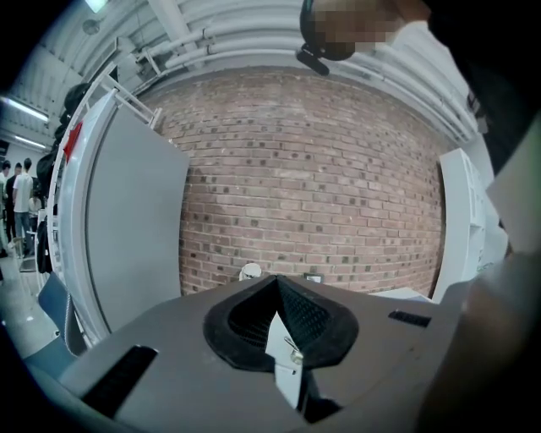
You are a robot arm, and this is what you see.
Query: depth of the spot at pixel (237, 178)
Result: 68.7 cm.
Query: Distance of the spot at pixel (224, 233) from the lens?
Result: 67.6 cm.
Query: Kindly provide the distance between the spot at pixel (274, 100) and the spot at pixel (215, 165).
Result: 61.3 cm.
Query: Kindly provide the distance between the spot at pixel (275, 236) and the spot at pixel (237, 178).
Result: 38.5 cm.
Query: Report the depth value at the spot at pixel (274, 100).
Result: 70.7 cm.
